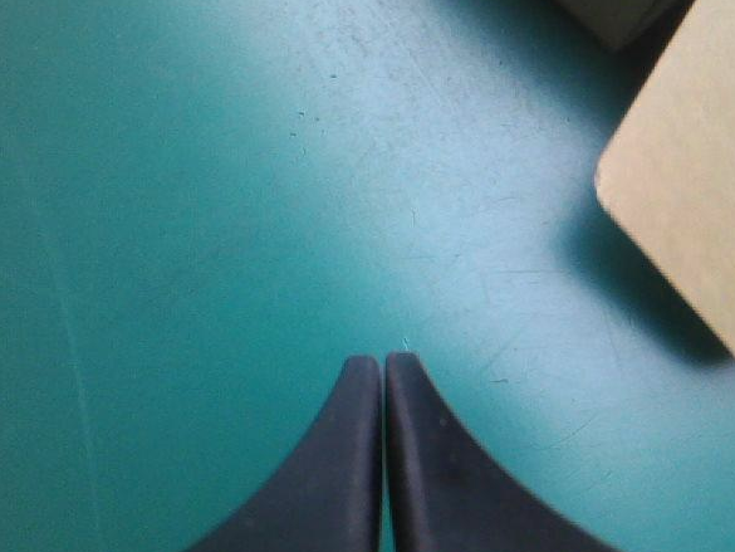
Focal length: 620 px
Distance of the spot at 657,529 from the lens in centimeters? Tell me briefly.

Roughly 29.9 cm from the viewpoint.

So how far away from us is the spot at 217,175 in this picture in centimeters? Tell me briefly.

I'd estimate 36.5 cm.

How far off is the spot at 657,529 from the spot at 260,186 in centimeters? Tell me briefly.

About 26.8 cm.

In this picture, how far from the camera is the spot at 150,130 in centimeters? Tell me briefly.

37.5 cm from the camera.

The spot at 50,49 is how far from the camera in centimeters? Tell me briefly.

Estimated at 39.5 cm.

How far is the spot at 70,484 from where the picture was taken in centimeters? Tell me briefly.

35.0 cm, roughly.

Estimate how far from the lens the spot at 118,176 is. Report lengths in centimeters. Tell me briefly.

Roughly 37.3 cm.

